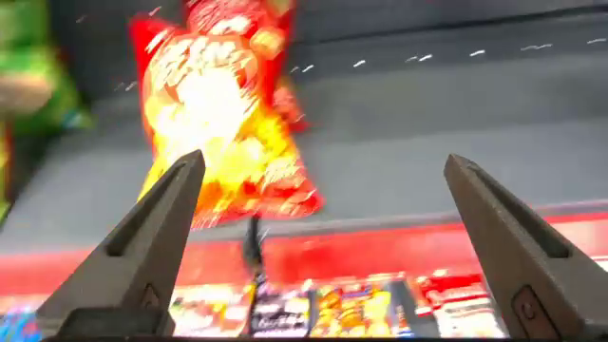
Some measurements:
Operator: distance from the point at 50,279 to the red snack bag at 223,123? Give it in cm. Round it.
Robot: That's roughly 18 cm.
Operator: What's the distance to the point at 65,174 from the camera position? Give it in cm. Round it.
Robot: Around 32 cm.
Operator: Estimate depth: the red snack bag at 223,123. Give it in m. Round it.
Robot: It's 0.23 m away.
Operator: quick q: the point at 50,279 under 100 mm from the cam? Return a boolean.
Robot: False
